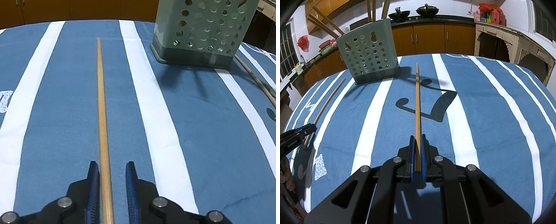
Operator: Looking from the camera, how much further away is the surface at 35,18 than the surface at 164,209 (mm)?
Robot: approximately 1032 mm
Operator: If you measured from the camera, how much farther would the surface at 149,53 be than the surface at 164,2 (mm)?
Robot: approximately 54 mm
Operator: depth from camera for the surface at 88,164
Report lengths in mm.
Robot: approximately 127 mm
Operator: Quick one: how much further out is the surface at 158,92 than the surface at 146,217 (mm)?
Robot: approximately 128 mm
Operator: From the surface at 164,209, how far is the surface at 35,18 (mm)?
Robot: approximately 1498 mm
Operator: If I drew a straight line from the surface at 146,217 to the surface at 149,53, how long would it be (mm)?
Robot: approximately 223 mm
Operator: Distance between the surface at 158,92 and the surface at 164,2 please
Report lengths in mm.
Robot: approximately 115 mm
